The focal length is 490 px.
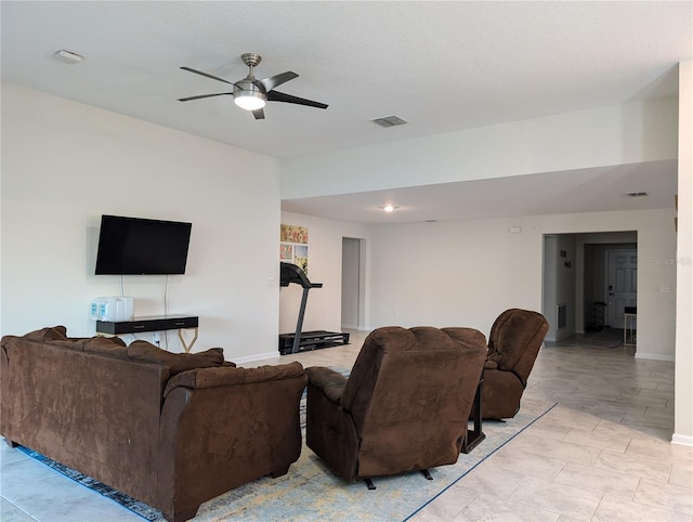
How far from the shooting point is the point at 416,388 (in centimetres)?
278

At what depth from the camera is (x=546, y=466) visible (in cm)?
335

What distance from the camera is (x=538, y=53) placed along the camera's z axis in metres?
3.72

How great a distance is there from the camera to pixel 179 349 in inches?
238

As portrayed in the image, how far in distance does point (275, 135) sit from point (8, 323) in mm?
3506

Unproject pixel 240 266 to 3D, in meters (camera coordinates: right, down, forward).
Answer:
(-1.50, 0.08, 6.88)

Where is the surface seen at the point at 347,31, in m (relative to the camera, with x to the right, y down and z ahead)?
(0.00, -1.62, 3.44)

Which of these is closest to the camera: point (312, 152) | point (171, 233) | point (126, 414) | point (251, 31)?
point (126, 414)

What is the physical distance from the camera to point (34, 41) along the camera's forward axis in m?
3.71

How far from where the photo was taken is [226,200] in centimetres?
668

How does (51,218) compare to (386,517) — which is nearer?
(386,517)

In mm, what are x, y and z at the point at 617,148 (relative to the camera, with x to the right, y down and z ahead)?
(2713, -1121, 4852)

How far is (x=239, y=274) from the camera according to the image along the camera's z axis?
6863mm

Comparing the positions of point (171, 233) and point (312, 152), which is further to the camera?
point (312, 152)

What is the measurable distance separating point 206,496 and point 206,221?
4430 mm

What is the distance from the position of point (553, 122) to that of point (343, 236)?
18.9ft

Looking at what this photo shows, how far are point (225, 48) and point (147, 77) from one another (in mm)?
1084

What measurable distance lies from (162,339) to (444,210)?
16.4 ft

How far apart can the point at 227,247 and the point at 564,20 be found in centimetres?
487

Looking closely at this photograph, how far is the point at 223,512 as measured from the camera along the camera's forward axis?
8.52 feet

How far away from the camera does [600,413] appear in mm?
4711

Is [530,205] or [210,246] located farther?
[530,205]

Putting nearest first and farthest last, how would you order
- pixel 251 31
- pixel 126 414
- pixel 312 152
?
pixel 126 414, pixel 251 31, pixel 312 152
